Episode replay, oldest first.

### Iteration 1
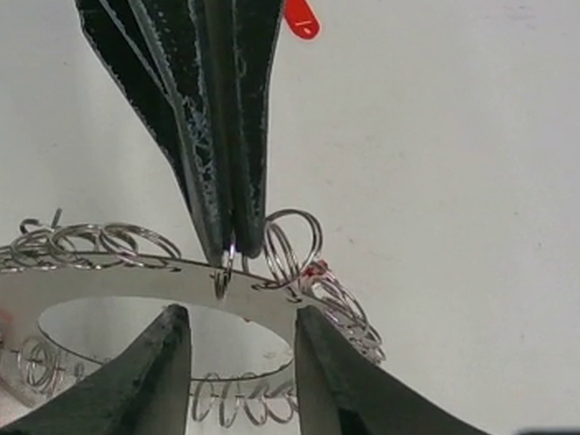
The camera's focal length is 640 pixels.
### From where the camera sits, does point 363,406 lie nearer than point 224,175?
yes

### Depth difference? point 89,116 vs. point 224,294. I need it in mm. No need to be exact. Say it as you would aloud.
one hundred seventy-three millimetres

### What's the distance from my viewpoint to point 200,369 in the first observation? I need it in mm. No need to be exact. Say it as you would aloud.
three hundred fifteen millimetres


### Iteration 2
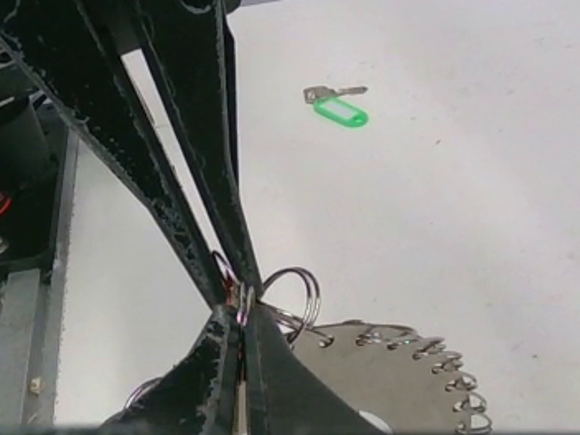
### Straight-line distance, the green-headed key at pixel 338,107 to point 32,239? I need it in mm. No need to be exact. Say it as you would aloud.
two hundred fifty-eight millimetres

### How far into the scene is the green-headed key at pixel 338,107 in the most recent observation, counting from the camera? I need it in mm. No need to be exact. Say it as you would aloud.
five hundred twenty-six millimetres

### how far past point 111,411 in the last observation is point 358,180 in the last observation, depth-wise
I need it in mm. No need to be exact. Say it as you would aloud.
one hundred twenty-nine millimetres

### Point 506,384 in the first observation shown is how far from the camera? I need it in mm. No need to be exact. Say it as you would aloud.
three hundred ninety-seven millimetres

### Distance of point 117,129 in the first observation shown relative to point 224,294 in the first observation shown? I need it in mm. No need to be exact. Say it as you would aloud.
two hundred five millimetres

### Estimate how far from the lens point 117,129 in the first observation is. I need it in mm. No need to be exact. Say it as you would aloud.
three hundred forty-seven millimetres

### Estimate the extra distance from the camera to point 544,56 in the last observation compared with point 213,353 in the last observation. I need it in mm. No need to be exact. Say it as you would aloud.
four hundred fifty-six millimetres

